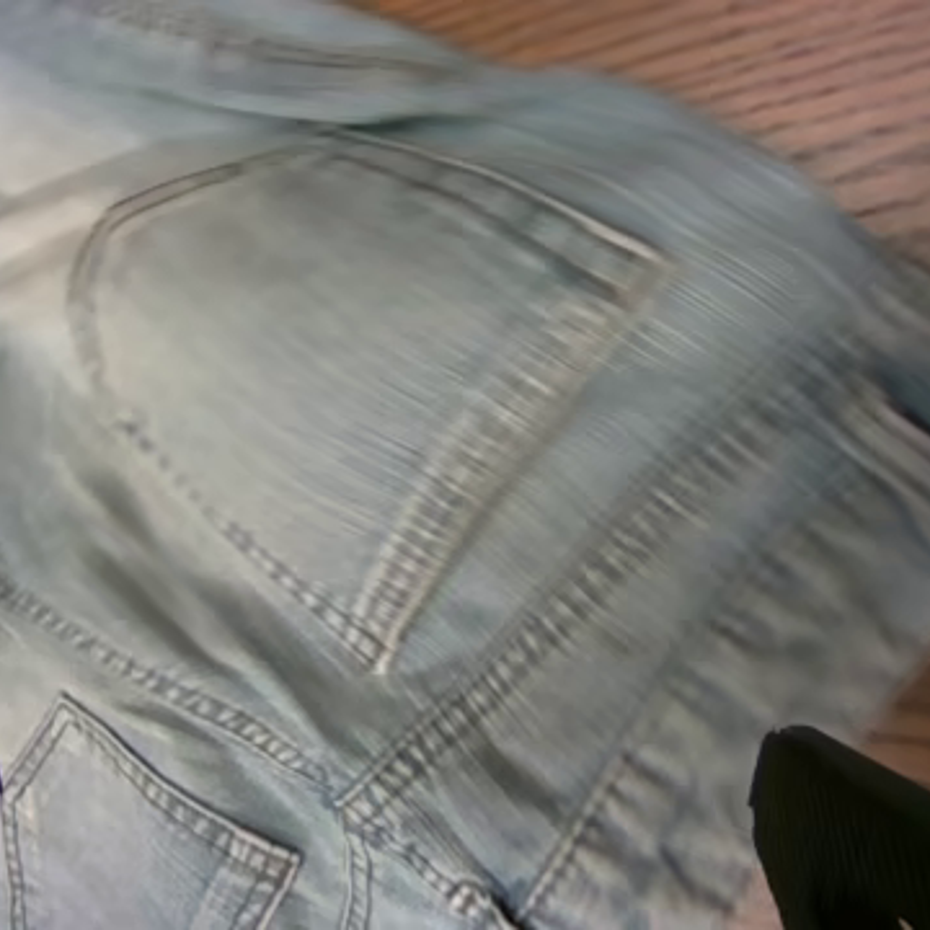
Question: Along the gripper frame's vertical axis, how far is the back pocket near (130, 856) from where the gripper points? Report lengths in mm.
Answer: 182 mm down

Question: With respect to the gripper, is the denim near (435, 466) located on the left or on the right?
Answer: right

Question: which way to nudge the arm for the back pocket near (130, 856), left or right
Answer: left

Question: What is the depth gap between the gripper fingertips and the back pocket near (130, 856), along the approach direction only? Report lengths in mm.
Answer: 141 mm

